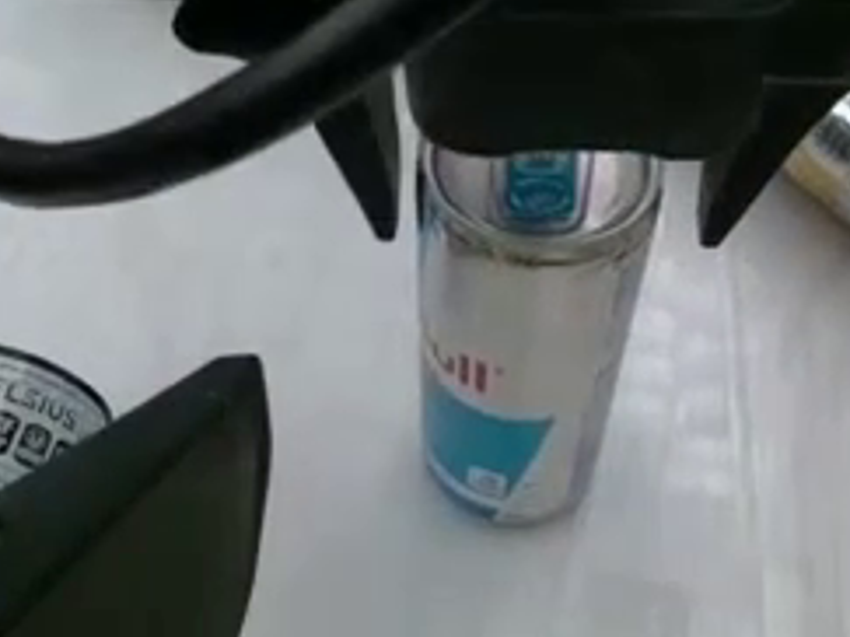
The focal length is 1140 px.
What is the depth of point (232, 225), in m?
0.39
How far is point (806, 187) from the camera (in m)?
0.39
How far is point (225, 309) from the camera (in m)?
0.37
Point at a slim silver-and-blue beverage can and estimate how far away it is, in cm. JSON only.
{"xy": [536, 358], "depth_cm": 25.9}
